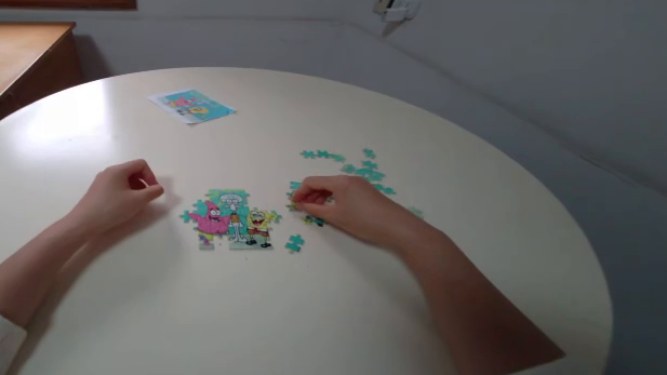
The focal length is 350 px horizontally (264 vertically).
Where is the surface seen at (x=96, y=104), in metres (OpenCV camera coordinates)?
(-0.388, -0.177, 0.485)

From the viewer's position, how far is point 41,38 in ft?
2.400

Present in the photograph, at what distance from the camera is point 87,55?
994 millimetres

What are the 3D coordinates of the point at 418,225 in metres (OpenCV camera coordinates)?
(0.065, 0.039, 0.364)

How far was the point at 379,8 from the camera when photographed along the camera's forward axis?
3.818 ft

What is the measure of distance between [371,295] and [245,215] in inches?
5.75

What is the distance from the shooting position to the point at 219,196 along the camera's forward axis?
0.408 m

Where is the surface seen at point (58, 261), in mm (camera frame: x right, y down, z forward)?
(-223, 92, 257)

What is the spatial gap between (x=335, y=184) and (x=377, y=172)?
169 millimetres

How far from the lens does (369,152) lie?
0.573m

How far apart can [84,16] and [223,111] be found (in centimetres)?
101.0

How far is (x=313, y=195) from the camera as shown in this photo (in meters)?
0.415

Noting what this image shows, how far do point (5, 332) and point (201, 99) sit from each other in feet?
1.672

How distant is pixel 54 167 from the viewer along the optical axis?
363 millimetres

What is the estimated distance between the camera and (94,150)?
40.7 centimetres

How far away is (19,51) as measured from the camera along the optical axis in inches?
24.80
